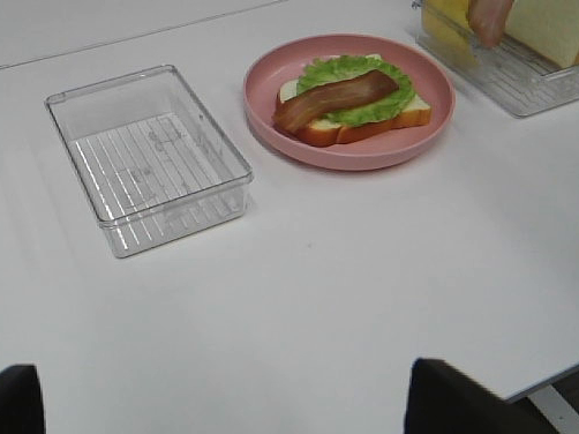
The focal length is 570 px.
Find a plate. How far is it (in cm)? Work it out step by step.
Pixel: (388, 149)
Opposite edges: (245, 102), (453, 102)
Size in the image = 453 − 245 = 208 px
Real size ≈ 20.4 cm
Distance = focal length × real size / size in the image = 570 × 20.4 / 208 = 55.9 cm
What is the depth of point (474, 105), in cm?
60.1
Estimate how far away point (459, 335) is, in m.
0.418
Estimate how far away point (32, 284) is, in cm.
46.1
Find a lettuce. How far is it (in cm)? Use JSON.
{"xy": [323, 72], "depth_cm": 60.0}
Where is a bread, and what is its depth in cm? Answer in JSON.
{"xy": [321, 133], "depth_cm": 54.6}
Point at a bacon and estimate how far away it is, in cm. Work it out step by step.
Pixel: (369, 87)
Opposite edges: (275, 121), (389, 76)
Size in the image = √((389 − 275)² + (121 − 76)²) = 123 px
Real size ≈ 12.3 cm
Distance = focal length × real size / size in the image = 570 × 12.3 / 123 = 57.0 cm
